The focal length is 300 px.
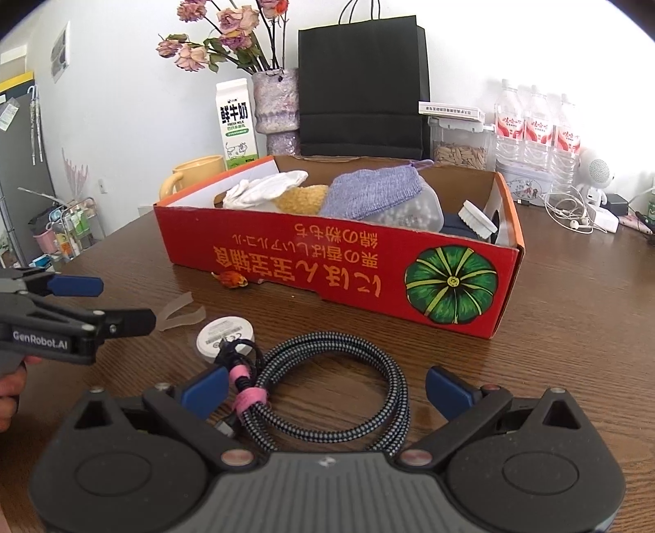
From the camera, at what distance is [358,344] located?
17.6 cm

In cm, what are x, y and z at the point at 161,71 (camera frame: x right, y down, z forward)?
(-57.4, -77.0, 71.2)

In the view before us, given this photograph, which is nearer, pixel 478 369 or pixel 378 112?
pixel 478 369

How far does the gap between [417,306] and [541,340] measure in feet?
0.331

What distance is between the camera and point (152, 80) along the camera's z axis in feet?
2.435

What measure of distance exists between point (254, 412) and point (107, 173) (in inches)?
64.29

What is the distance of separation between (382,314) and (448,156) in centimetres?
39.5

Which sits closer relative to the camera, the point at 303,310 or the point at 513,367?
the point at 513,367

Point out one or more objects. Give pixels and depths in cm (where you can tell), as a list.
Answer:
- coiled braided cable [347,386]
- white brush [477,219]: 25.0 cm

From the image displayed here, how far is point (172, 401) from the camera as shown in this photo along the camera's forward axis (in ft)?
0.245

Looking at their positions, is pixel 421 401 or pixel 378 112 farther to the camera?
pixel 378 112

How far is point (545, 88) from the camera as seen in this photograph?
369 millimetres

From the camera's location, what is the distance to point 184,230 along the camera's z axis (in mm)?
260

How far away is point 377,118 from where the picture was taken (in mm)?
485

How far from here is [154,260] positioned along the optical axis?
326 millimetres

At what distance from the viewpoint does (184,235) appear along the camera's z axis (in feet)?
0.872

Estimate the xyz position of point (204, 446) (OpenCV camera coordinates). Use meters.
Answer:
(-0.027, 0.033, 0.058)

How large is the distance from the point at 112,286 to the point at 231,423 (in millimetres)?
269
